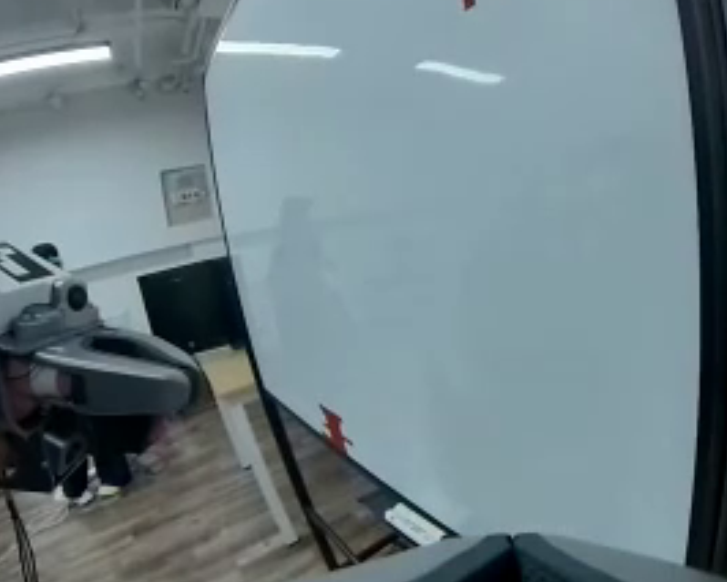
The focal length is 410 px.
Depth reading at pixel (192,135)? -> 462.6 cm
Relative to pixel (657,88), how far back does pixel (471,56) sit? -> 11.4 cm
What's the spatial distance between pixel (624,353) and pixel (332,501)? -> 197.6 cm
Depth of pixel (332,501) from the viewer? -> 190.2 cm
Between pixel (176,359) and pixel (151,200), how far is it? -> 478.3 cm
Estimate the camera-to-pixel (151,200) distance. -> 446.6 cm
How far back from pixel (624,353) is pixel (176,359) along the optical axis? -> 8.4 cm
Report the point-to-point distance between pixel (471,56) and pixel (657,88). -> 14.9 cm
